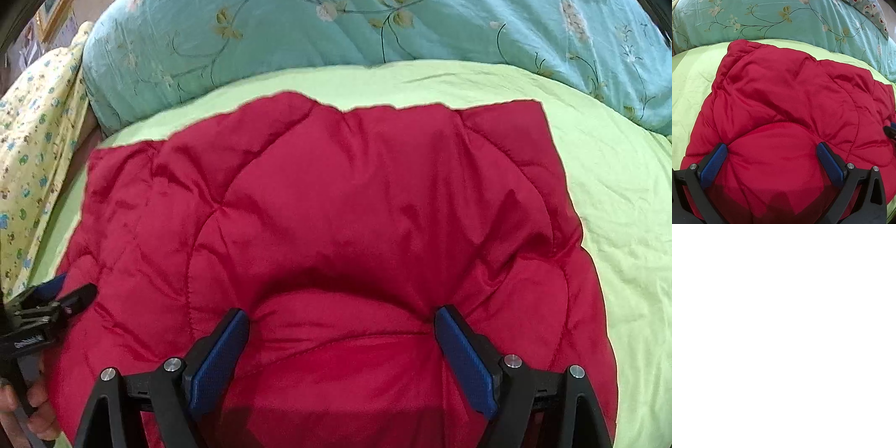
What's the distance to point column 851, row 59 from the camera position (m)? Tell me briefly. -> I'd estimate 0.362 meters.
What's the distance to point column 843, row 81 from the camera position (m)? Tell me briefly. -> I'd estimate 0.143 meters.
What's the distance to point column 731, row 100 from the camera position (m)? Tell me briefly. -> I'd estimate 0.117 meters.
What's the distance to point column 774, row 22 from the camera position (m)? Tell me briefly. -> I'd estimate 0.271 meters.
What's the distance to point column 738, row 135 from the camera position (m)? Tell me briefly. -> I'd estimate 0.107 meters.
What's the distance to point column 688, row 58 from the camera position (m)? Tell me briefly. -> I'd estimate 0.236 meters.
please estimate depth for point column 753, row 126
I need it in m. Tell me briefly. -> The camera is 0.112 meters from point column 753, row 126.
